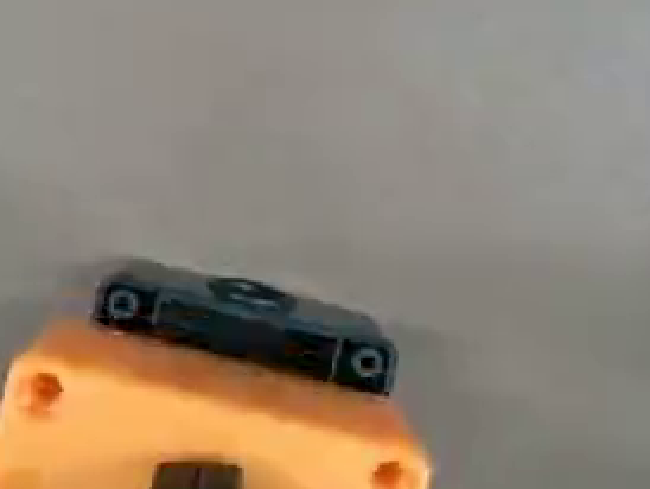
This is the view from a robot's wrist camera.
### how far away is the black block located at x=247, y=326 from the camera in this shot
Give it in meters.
0.206 meters

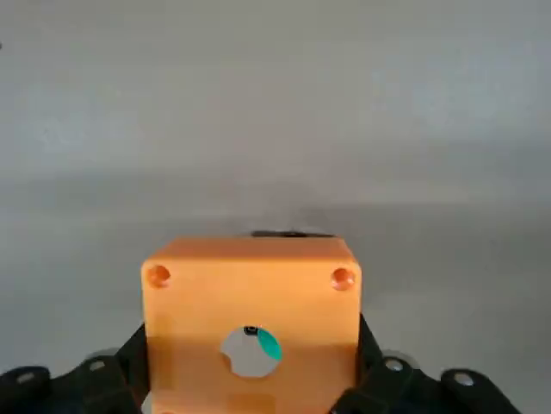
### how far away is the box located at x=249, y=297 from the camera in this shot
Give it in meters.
0.115 meters

